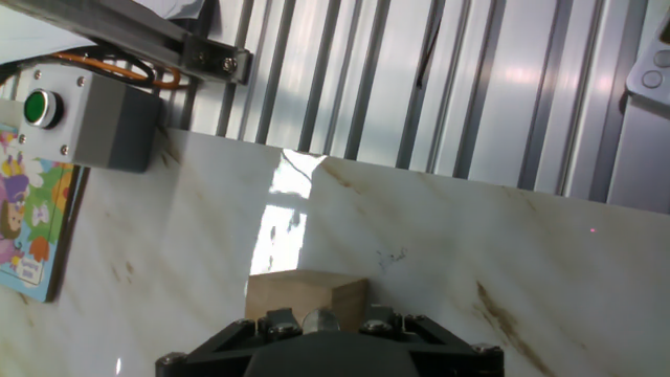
Measure how far the surface at (x=282, y=284) and the surface at (x=550, y=268) are from each other.
Answer:
0.160 m
What distance separates the surface at (x=550, y=268) from the camera?
Answer:
0.283 m
camera to the surface at (x=282, y=284) distance pls
Answer:
0.286 m
How far away does the surface at (x=261, y=206) sit from the point where this was shot?
Answer:
0.369 m
need distance the surface at (x=282, y=280) to the surface at (x=306, y=257)
Answer:
0.058 m
How far away from the viewer does the surface at (x=236, y=49) sit?
Answer:
0.384 m
closer one? the surface at (x=126, y=143) / the surface at (x=282, y=280)
Answer:
The surface at (x=282, y=280)
